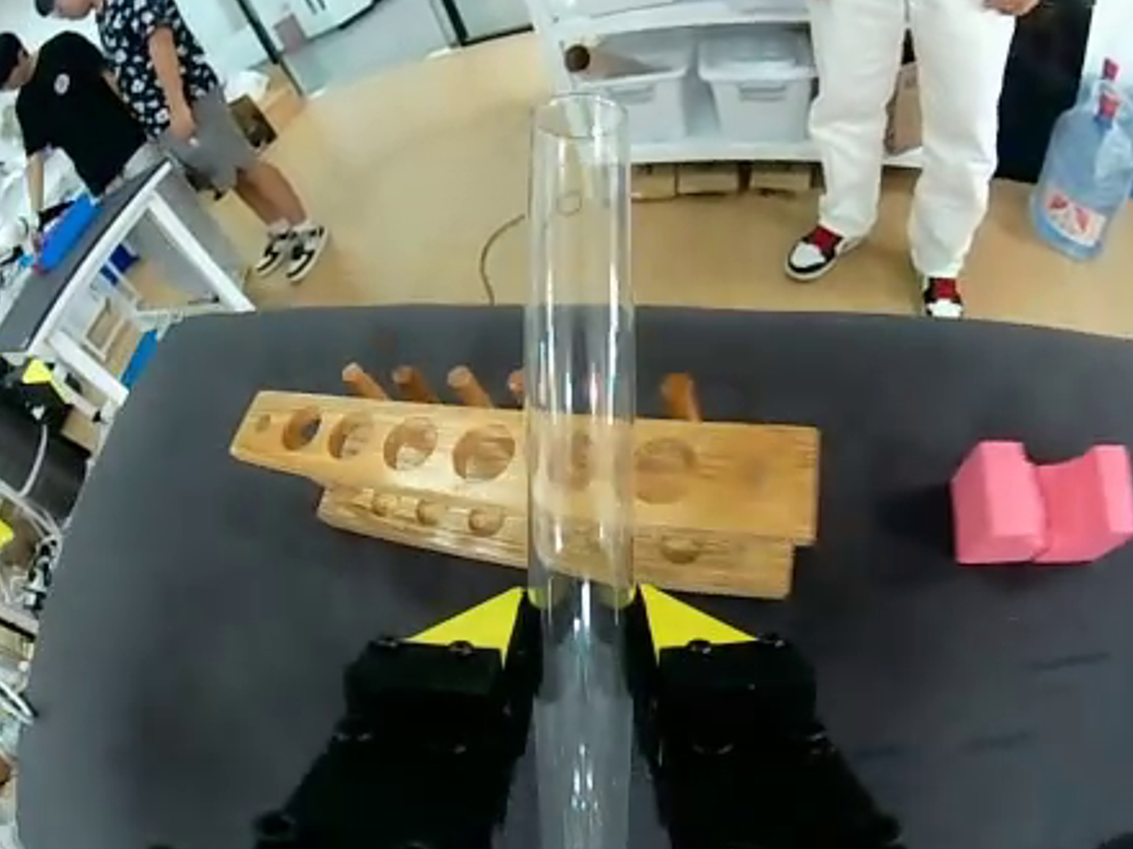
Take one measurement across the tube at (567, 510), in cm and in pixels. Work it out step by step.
Real size ~ 1.9 cm
Endpoints: (529, 510), (629, 510)
Apparent size = 629 - 529 = 100 px
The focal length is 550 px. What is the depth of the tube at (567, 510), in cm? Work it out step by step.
Distance = focal length * real size / apparent size = 550 * 1.9 / 100 = 10.4 cm
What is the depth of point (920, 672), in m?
0.172
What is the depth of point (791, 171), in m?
1.392
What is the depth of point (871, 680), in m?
0.178
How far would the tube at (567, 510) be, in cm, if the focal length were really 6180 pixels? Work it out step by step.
Distance = focal length * real size / apparent size = 6180 * 1.9 / 100 = 117.4 cm
